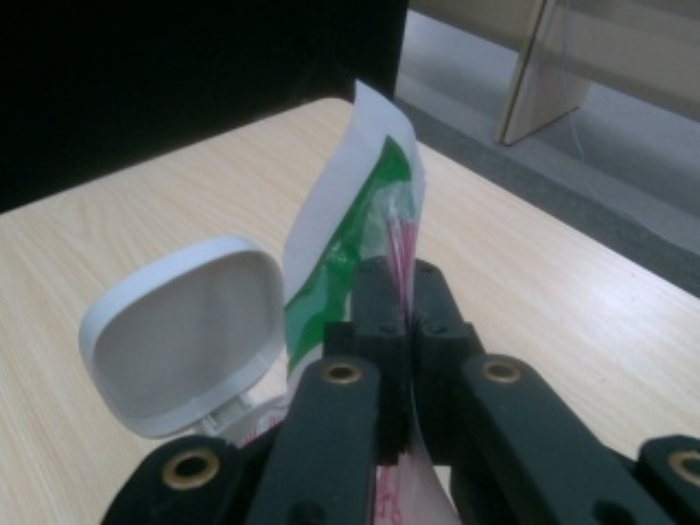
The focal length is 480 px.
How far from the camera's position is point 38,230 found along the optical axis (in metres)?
0.425

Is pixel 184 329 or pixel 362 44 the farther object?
pixel 362 44

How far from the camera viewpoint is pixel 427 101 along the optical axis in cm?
209.8

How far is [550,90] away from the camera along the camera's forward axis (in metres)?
1.830

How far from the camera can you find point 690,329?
0.381 metres

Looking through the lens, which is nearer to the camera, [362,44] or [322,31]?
[322,31]

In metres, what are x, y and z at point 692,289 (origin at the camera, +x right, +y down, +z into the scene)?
(0.982, 0.079, 1.360)

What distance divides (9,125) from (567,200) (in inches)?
61.57

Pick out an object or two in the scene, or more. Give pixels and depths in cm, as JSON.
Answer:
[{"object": "lid", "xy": [182, 333], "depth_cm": 17.1}]

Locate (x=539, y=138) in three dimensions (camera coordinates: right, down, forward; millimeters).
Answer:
(762, -497, 1914)

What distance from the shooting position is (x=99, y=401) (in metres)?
0.312

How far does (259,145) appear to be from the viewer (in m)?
0.544

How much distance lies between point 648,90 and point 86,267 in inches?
64.43

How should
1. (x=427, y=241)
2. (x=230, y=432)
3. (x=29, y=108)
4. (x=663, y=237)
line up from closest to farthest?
(x=230, y=432), (x=427, y=241), (x=29, y=108), (x=663, y=237)

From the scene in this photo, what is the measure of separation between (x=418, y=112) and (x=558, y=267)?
1.738m

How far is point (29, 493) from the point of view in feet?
0.883

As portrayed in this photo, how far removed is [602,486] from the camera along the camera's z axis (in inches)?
1.94

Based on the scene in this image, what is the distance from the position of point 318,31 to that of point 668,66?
1.039 meters
